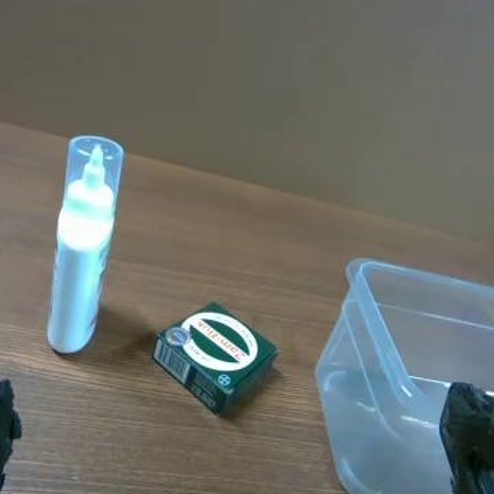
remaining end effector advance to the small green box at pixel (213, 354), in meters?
0.165 m.
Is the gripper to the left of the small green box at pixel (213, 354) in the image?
No.
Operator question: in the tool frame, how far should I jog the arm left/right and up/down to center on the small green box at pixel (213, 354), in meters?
0.012 m left, 0.122 m down.
